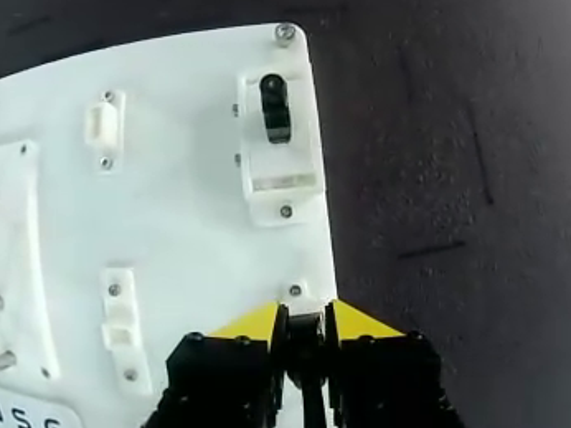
am i right that the small dark plug at [304, 379] is further from camera than the white board at [193, 223]
Answer:
nope
How far into the scene is the surface at [325, 109], counting from the camera in inches? Reply in plain English.
Answer:
About 6.0 inches from the camera.
how far away is the surface at [360, 45] from the camera in this shot
[inches] Reply in plain English.
Answer:
6.1 inches from the camera.
